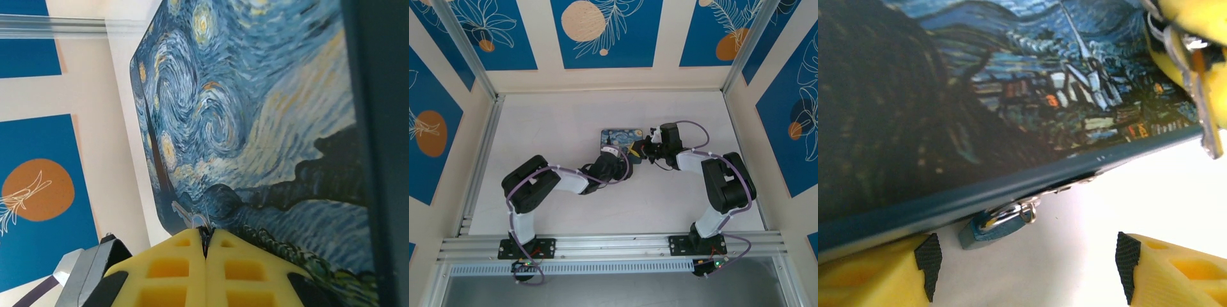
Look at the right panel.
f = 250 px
1. The spot at pixel [1175, 167] is further than the spot at pixel [1143, 212] by how much?
(A) 4.1 centimetres
(B) 2.8 centimetres
(B) 2.8 centimetres
2. Which one is more distant from the lens: the spot at pixel [1169, 255] or the spot at pixel [1139, 227]?
(A) the spot at pixel [1169, 255]
(B) the spot at pixel [1139, 227]
(B) the spot at pixel [1139, 227]
3. What is the depth value of the spot at pixel [1216, 174]?
(A) 11.9 centimetres
(B) 19.6 centimetres
(B) 19.6 centimetres
